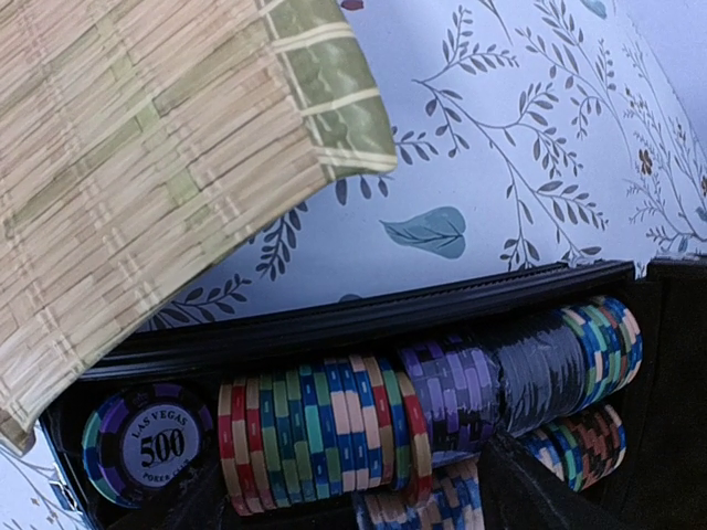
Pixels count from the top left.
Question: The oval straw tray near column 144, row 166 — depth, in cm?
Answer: The camera is 8 centimetres from the oval straw tray near column 144, row 166.

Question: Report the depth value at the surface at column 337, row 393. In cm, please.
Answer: About 9 centimetres.

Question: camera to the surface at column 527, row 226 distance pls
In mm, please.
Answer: The camera is 139 millimetres from the surface at column 527, row 226.

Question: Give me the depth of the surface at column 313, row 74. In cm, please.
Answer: I'd estimate 7 centimetres.

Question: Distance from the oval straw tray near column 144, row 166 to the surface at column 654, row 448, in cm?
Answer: Around 22 centimetres, point to point.

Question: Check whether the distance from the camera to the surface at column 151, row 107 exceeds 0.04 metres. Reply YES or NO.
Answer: YES

